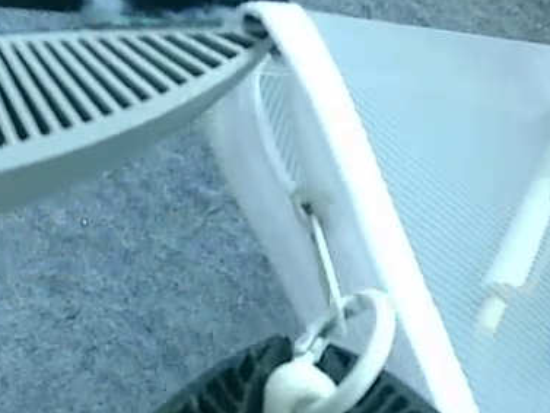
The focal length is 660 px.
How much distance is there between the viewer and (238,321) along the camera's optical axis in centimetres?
25.5

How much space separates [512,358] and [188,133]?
162mm

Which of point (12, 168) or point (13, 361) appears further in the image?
point (13, 361)

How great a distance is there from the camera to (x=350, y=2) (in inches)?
12.33

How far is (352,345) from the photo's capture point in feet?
0.384

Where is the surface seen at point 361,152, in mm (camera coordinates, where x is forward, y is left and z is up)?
(117, -15, 10)

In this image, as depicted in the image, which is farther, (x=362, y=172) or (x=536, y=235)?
(x=536, y=235)

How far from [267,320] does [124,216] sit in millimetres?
73

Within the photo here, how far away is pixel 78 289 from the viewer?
26.4 centimetres

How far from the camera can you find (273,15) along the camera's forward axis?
0.403 ft

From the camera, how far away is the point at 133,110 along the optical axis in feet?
0.349

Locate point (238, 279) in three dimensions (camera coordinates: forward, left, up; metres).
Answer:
(0.262, 0.014, -0.029)

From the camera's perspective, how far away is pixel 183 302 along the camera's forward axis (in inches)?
10.21

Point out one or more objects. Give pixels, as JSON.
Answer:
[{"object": "mesh", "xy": [528, 228]}, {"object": "zipper pull ring", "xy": [353, 342]}]

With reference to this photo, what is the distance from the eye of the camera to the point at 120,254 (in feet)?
0.880

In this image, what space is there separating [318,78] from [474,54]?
19.7cm

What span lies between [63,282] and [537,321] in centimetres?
18.4

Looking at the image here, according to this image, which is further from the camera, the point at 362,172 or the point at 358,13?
the point at 358,13
